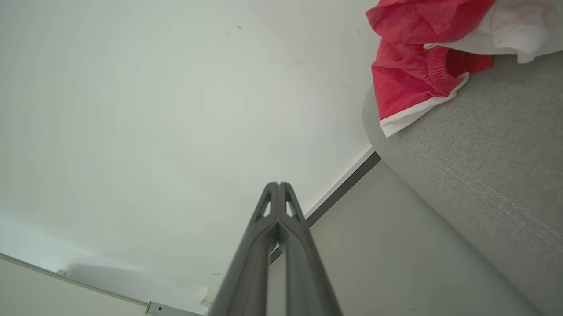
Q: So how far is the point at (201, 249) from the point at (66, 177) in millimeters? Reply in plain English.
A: About 530 millimetres, straight-line.
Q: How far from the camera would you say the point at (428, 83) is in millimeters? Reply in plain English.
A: It's 216 millimetres away.
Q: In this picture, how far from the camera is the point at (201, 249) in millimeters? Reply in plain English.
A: Close to 900 millimetres.
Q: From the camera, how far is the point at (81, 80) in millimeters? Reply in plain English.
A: I'd estimate 549 millimetres.
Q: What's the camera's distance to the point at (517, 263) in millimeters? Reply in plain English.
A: The point at (517, 263) sits about 167 millimetres away.
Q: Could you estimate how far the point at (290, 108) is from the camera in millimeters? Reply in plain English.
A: Close to 634 millimetres.
